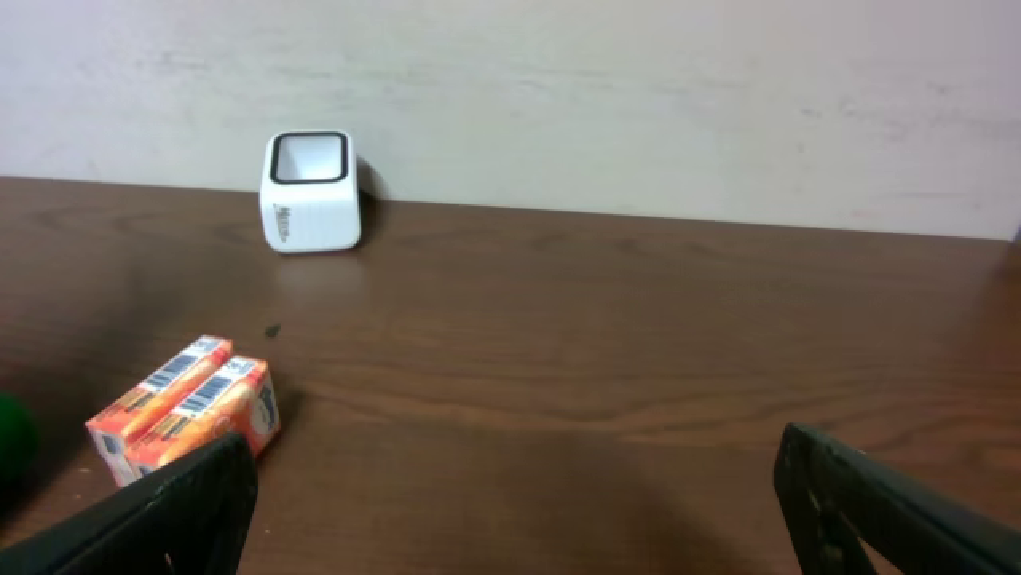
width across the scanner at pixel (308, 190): 8.8 cm.
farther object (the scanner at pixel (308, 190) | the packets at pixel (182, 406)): The scanner.
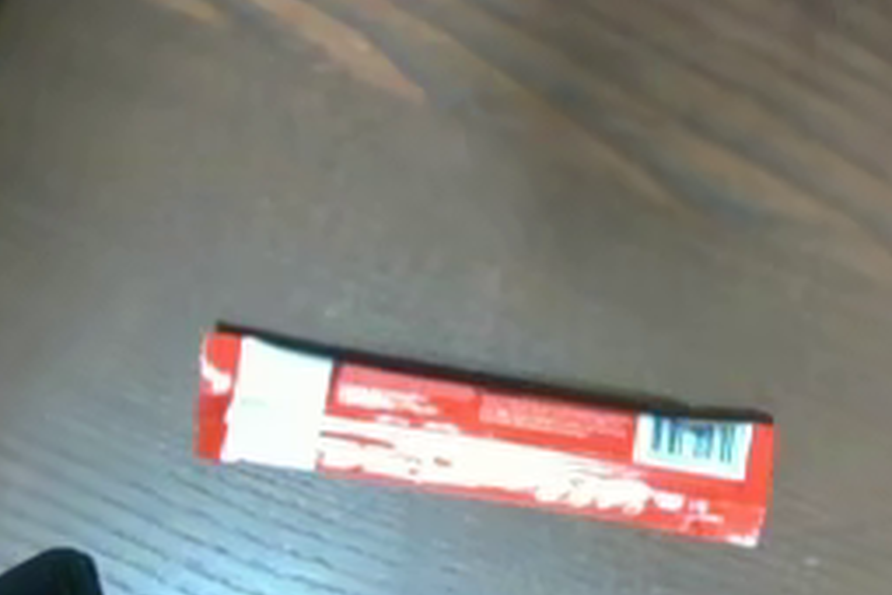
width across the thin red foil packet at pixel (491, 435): 3.3 cm.
